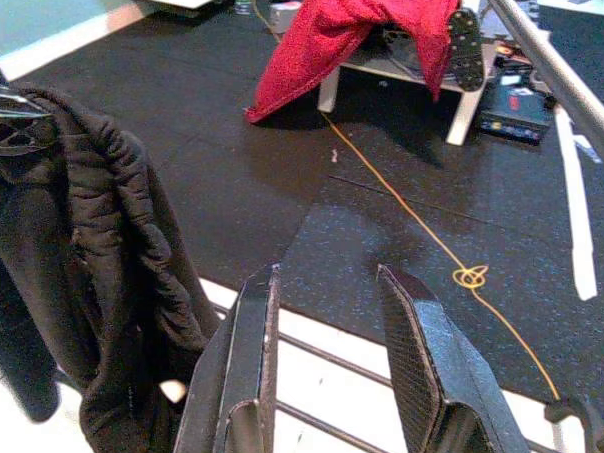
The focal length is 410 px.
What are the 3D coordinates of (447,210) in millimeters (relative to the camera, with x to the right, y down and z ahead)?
(392, -43, 1103)

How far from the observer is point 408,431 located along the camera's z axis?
0.263ft

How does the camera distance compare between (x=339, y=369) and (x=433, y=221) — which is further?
(x=433, y=221)

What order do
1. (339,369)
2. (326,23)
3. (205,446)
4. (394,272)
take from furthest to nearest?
(326,23) > (339,369) > (394,272) > (205,446)

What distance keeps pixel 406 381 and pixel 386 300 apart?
24 mm

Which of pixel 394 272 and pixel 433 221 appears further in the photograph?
pixel 433 221

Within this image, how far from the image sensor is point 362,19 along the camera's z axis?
3.309ft

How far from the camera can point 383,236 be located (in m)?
1.024

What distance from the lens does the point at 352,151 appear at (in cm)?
126.9

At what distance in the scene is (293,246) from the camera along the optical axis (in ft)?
3.226

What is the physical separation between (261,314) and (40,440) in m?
0.831

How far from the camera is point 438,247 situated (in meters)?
1.009

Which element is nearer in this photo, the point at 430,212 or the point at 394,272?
the point at 394,272

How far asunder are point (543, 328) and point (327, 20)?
88.5 centimetres

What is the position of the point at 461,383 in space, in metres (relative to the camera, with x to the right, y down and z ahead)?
(0.027, 0.027, 0.070)

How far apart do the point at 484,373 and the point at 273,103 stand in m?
1.262

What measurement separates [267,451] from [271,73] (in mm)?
1255

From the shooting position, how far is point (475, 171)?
4.049 ft

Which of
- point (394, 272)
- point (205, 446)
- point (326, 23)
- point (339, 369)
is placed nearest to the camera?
point (205, 446)

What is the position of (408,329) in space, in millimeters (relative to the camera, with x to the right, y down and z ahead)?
(21, 21, 83)

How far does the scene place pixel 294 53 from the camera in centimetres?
113.8

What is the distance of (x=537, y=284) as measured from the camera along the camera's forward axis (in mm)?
950

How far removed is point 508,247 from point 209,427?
43.18 inches
